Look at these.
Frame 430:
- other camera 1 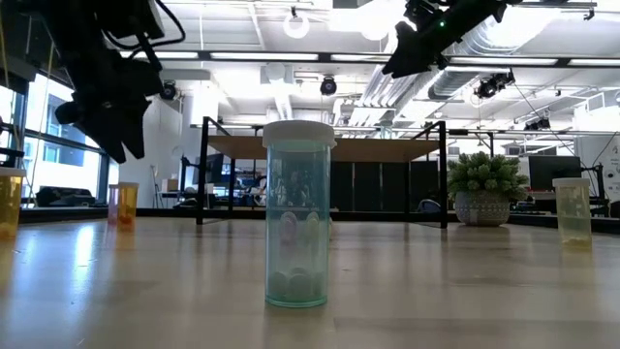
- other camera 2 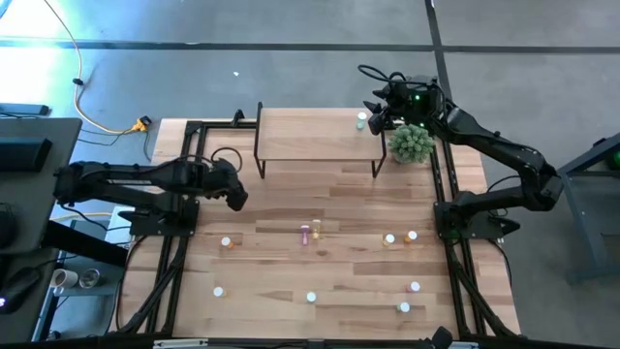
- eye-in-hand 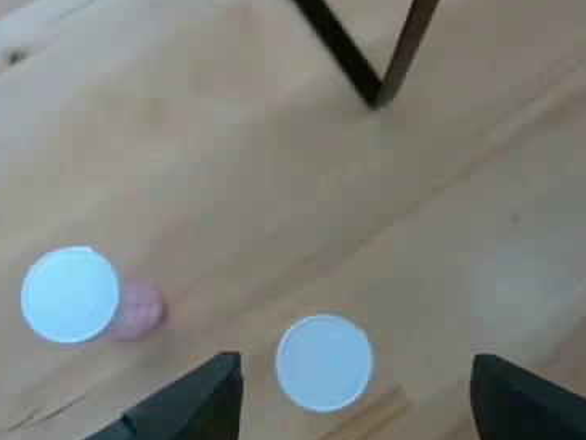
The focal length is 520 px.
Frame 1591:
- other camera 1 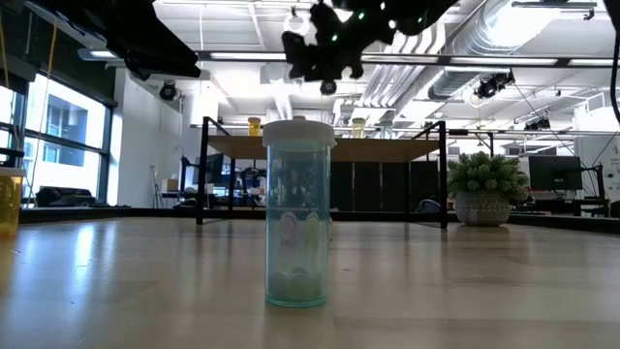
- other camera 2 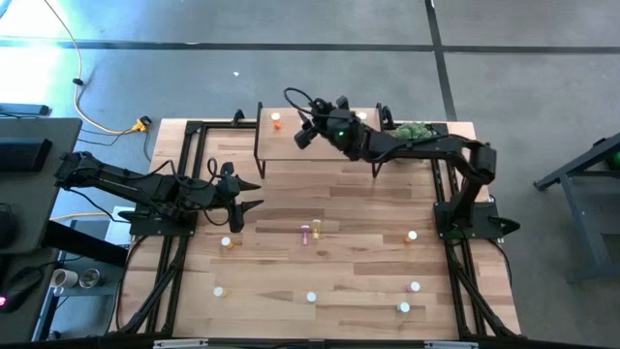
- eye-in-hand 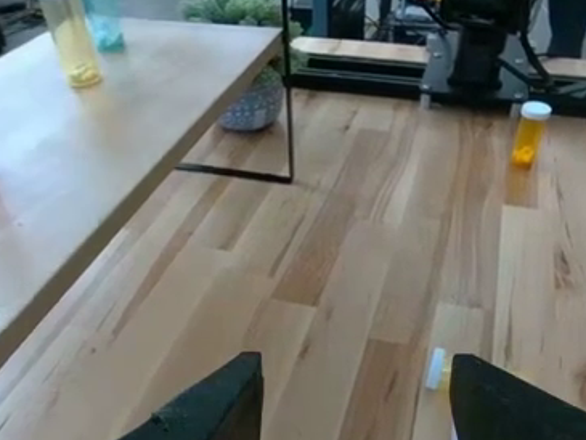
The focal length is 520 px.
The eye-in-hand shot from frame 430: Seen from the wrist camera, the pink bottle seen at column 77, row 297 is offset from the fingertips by 76 mm to the left.
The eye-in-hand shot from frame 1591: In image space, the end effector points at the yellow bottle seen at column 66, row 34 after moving up.
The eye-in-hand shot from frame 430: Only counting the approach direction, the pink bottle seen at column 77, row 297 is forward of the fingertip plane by 35 mm.
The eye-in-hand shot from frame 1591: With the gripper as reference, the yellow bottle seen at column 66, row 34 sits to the left.
